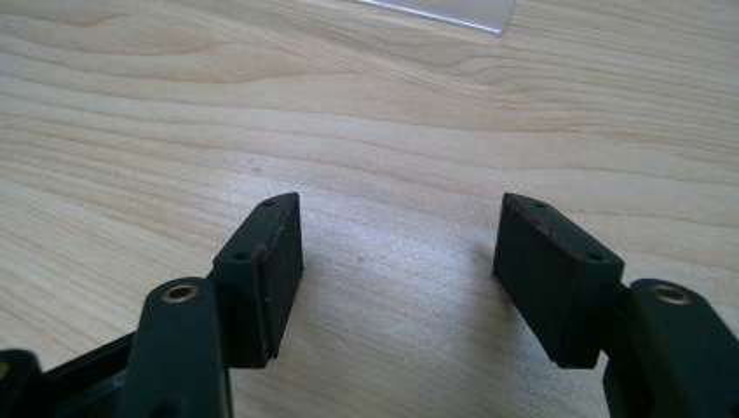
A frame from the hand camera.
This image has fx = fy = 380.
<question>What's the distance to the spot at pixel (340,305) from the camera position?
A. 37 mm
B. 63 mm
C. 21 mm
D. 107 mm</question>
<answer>D.</answer>
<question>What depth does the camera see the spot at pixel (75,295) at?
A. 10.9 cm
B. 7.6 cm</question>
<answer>A.</answer>
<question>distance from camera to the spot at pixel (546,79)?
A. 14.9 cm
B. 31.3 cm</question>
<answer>A.</answer>
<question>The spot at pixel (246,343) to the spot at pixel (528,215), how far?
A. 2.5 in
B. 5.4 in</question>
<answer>A.</answer>
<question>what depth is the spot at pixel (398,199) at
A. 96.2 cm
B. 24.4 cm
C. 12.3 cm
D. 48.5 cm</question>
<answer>C.</answer>
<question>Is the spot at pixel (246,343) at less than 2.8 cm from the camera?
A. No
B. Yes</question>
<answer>A.</answer>
